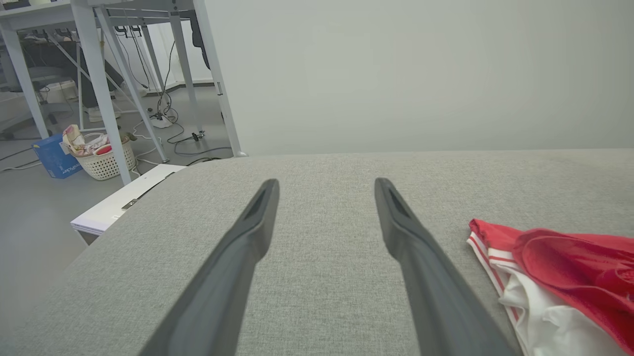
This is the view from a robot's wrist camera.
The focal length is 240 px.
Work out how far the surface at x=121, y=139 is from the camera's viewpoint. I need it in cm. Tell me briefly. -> Seen from the camera, the surface at x=121, y=139 lies at a depth of 122.9 cm.
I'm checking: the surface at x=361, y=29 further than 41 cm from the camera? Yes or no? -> Yes
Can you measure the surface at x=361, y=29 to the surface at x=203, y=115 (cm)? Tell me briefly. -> The surface at x=203, y=115 lies at a distance from the surface at x=361, y=29 of about 179.4 cm.
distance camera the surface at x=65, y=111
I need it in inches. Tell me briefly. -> The surface at x=65, y=111 lies at roughly 84.4 in from the camera.
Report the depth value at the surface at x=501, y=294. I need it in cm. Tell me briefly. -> From where the picture was taken, the surface at x=501, y=294 is about 20.1 cm away.
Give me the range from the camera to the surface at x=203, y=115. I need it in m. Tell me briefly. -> The surface at x=203, y=115 appears at a camera distance of 1.997 m.
